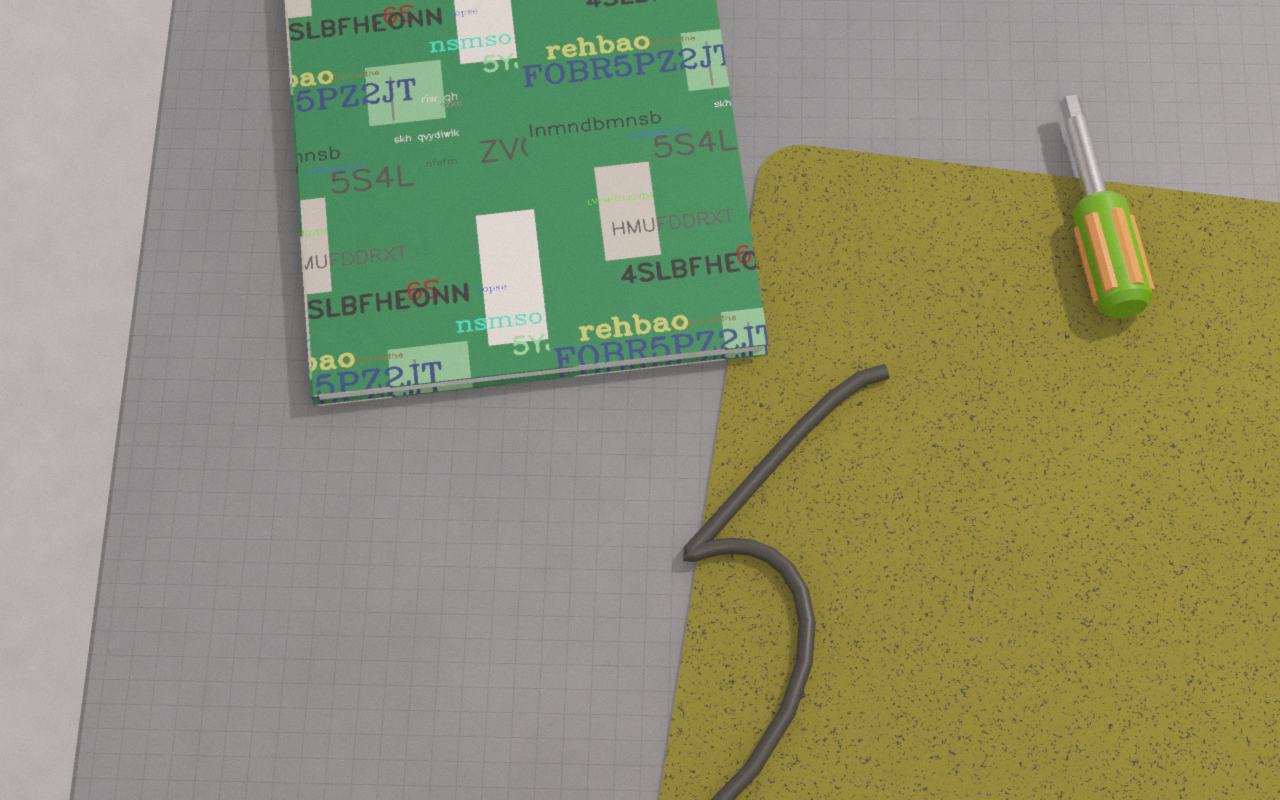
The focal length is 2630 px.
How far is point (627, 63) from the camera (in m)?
1.035
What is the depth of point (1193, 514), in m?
0.956
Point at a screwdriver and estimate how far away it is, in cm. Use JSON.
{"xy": [1105, 229], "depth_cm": 98.4}
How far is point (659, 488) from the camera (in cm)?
96.7
